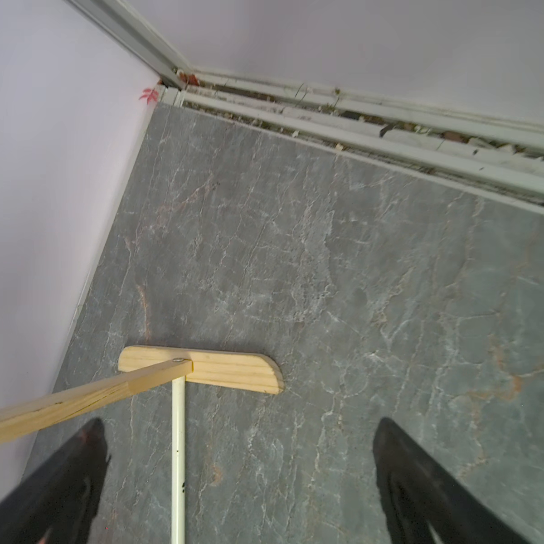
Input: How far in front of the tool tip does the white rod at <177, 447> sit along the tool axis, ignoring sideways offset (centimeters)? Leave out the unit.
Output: 13.6
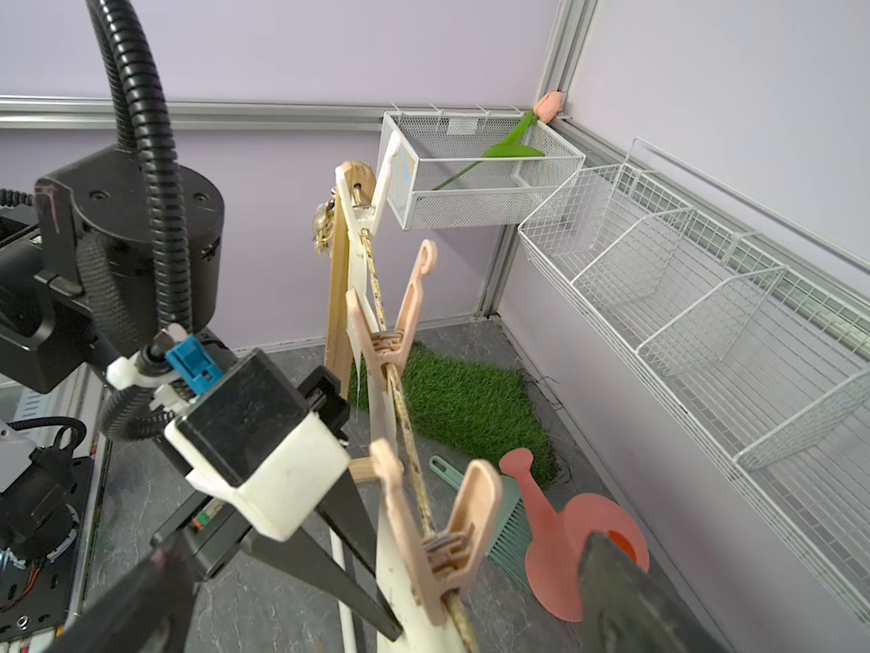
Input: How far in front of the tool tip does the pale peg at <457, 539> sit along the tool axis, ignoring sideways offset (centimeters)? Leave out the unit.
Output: 3.2
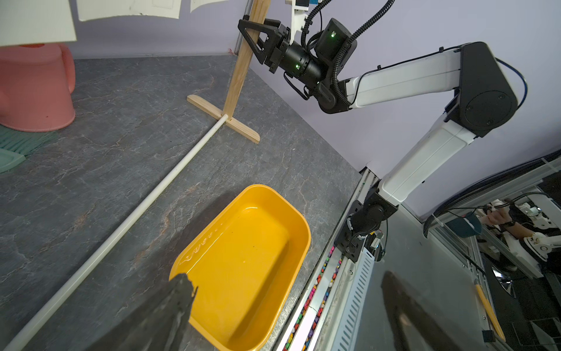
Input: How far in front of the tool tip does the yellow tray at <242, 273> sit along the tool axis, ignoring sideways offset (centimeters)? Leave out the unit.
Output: 18.0
